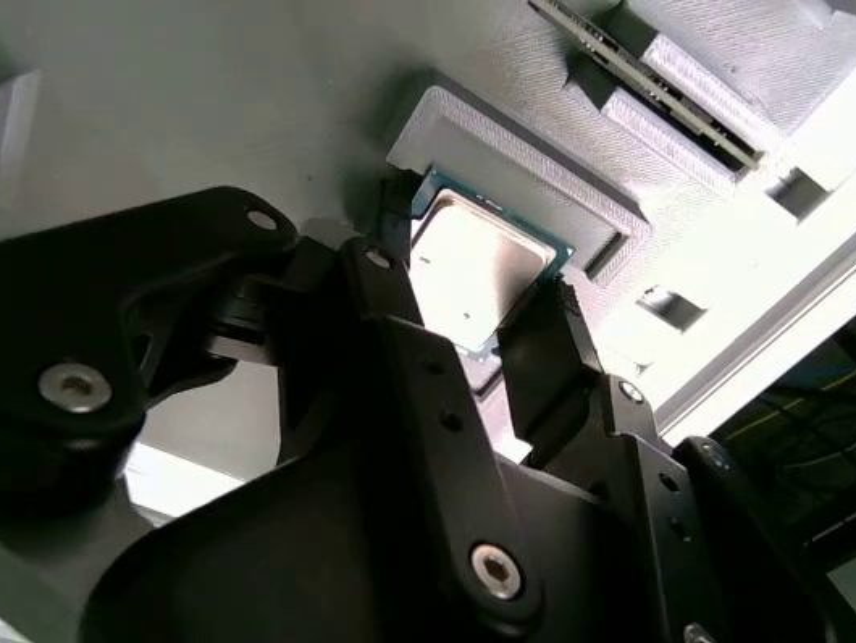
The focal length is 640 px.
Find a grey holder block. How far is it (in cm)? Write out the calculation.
Location: (454, 133)
Opposite edges: (405, 113), (639, 245)
Size in pixels = √((639 − 405)² + (245 − 113)²) = 269 px
Real size ≈ 5.8 cm
Depth = focal length × real size ÷ size in pixels = 640 × 5.8 ÷ 269 = 13.8 cm
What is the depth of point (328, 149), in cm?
13.9
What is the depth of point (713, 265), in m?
0.17
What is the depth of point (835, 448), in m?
1.39
